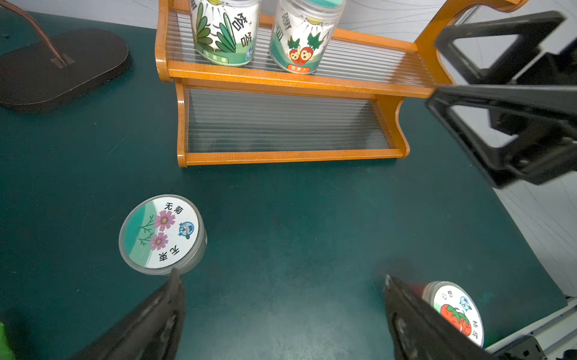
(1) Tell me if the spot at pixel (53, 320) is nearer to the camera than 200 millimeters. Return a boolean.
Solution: False
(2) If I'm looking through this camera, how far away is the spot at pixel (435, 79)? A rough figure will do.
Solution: Roughly 397 millimeters.
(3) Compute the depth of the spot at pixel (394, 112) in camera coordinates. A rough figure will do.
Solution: Roughly 495 millimeters.
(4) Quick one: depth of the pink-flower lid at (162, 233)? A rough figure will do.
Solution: Roughly 226 millimeters.
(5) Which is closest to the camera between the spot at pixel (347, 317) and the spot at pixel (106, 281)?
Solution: The spot at pixel (106, 281).
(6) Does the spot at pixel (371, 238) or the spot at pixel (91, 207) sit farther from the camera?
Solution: The spot at pixel (371, 238).
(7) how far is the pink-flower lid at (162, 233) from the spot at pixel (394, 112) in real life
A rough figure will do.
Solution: Roughly 526 millimeters.
